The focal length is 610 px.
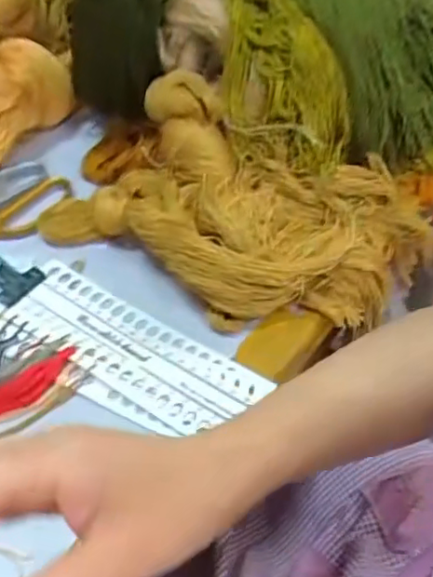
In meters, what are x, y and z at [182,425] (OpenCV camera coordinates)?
(-0.026, 0.105, 0.453)

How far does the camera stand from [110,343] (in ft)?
1.680

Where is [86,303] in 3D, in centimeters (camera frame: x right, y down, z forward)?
(-11.6, 1.5, 54.6)

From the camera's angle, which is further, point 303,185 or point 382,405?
point 303,185

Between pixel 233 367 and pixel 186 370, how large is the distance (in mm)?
38

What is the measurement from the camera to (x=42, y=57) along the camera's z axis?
0.681 m

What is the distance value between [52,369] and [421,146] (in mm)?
388

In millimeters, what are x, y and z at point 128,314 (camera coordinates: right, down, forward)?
(-76, 24, 534)

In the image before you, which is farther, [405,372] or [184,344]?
[184,344]

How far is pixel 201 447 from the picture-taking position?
251 millimetres

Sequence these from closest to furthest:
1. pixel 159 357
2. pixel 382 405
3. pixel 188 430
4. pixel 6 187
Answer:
pixel 382 405 → pixel 188 430 → pixel 159 357 → pixel 6 187

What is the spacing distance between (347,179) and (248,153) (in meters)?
0.105

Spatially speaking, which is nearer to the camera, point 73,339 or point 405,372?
point 405,372

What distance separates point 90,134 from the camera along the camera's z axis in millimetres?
739

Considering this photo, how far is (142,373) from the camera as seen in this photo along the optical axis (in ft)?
1.603

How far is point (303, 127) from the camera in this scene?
57.2cm

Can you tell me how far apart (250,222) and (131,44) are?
0.230m

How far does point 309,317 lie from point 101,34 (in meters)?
0.335

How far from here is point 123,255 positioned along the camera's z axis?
0.593 meters

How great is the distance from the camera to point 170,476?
0.235m

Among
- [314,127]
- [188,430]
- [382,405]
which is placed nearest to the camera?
[382,405]

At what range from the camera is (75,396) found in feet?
1.568

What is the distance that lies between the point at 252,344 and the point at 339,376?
18.0 cm
